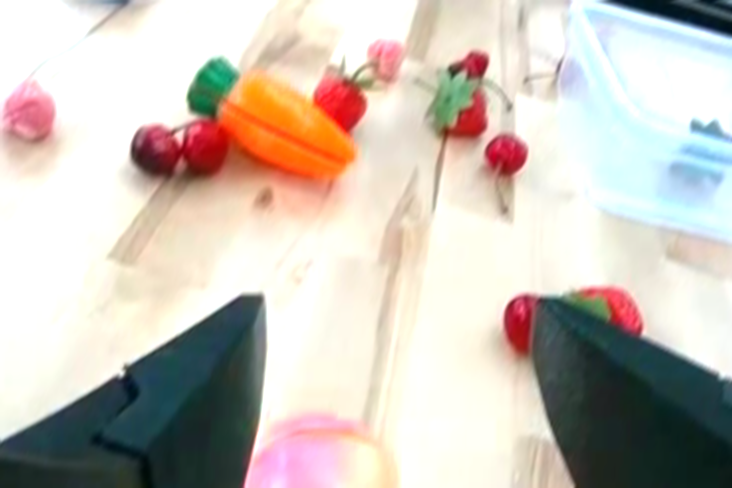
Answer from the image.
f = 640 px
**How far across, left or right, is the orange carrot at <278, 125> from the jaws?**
Left by 4.5 centimetres.

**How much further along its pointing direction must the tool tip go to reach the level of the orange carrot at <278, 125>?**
23.5 centimetres.

